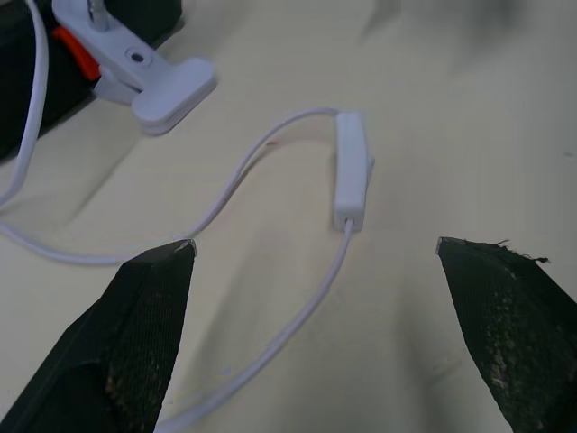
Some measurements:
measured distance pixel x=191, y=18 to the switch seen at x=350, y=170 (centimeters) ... 28.5
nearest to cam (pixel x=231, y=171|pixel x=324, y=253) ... pixel x=324, y=253
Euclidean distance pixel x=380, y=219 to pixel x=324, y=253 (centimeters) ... 3.3
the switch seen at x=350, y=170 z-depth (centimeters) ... 17.9
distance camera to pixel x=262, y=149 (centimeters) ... 22.2
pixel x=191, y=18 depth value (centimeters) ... 35.8
